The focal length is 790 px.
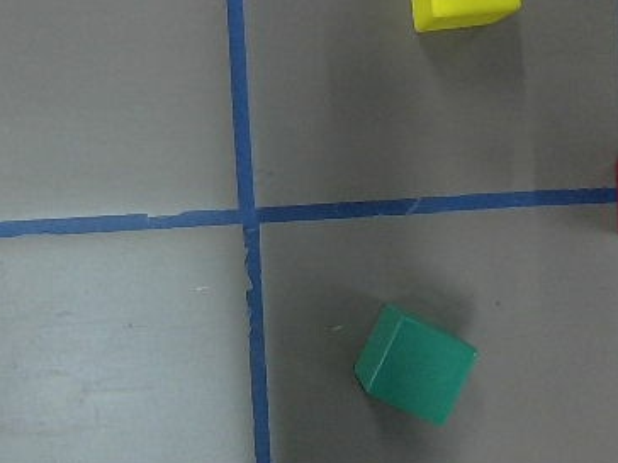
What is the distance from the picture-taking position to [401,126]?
49.0 cm

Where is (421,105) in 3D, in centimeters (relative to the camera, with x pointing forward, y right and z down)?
(49.1, 6.9, -7.7)

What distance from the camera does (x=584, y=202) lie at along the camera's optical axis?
506 mm

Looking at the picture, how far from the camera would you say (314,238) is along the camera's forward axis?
0.491 meters

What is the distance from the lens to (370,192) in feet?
1.614

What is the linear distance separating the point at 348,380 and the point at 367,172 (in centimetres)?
13.2

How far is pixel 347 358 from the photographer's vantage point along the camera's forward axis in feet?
1.637

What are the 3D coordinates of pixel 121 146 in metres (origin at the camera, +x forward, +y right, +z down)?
(0.474, -0.115, -0.052)

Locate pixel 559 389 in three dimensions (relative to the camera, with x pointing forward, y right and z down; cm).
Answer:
(51.4, 15.8, 10.0)

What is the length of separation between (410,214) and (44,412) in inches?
10.20

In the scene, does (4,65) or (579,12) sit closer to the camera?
(4,65)

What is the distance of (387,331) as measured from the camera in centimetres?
46.4

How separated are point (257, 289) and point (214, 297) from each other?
0.088ft

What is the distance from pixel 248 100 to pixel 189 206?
0.074 meters

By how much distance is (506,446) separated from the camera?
1.685ft

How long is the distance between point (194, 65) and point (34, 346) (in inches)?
7.88

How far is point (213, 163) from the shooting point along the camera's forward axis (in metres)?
0.480

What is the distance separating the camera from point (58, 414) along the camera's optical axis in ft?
1.585

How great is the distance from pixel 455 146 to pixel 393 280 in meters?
0.092
